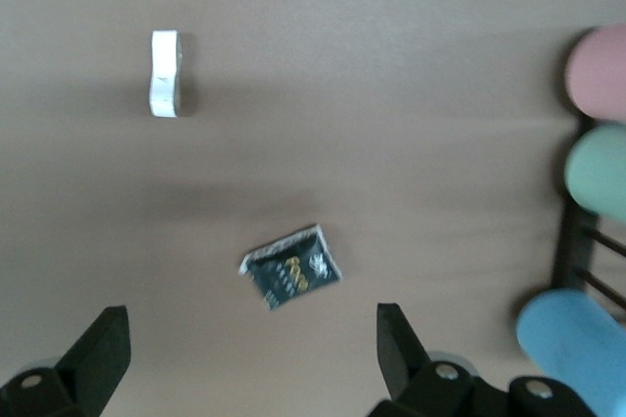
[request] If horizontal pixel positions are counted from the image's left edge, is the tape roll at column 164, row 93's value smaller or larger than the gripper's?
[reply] Smaller.
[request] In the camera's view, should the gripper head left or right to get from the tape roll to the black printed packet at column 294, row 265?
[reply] Right.
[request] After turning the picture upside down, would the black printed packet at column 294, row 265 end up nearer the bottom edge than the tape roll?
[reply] No.
